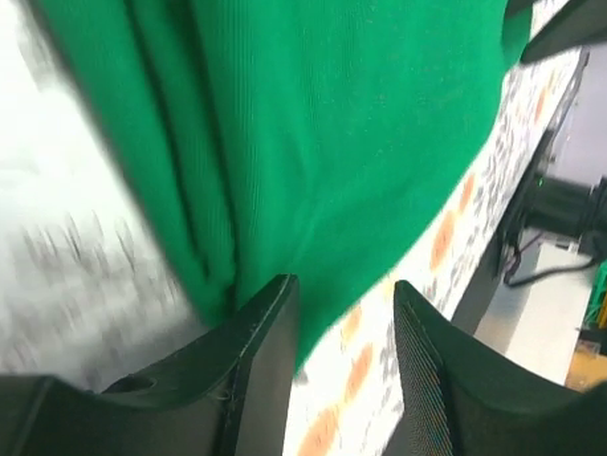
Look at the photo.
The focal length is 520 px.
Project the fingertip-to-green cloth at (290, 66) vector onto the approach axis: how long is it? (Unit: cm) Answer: 3.0 cm
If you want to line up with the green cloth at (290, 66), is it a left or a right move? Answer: Left
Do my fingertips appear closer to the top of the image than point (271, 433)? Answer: Yes
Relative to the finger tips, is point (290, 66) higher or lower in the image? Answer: Higher
